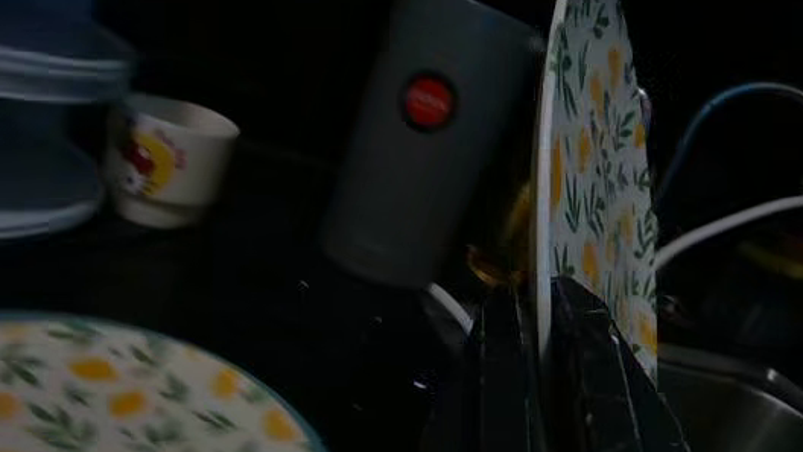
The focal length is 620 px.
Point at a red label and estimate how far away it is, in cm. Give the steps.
Pixel: (431, 101)
Edges: (429, 76), (429, 130)
Span in the image = 130 - 76 = 54 px
Real span: about 4.0 cm
Distance = focal length * real span / span in the image = 620 * 4.0 / 54 = 45.9 cm
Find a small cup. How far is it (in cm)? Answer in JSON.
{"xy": [171, 146], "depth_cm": 42.8}
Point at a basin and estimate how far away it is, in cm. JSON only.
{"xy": [755, 451], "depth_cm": 73.0}
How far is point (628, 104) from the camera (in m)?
0.21
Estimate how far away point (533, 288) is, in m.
0.09
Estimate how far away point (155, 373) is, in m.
0.27
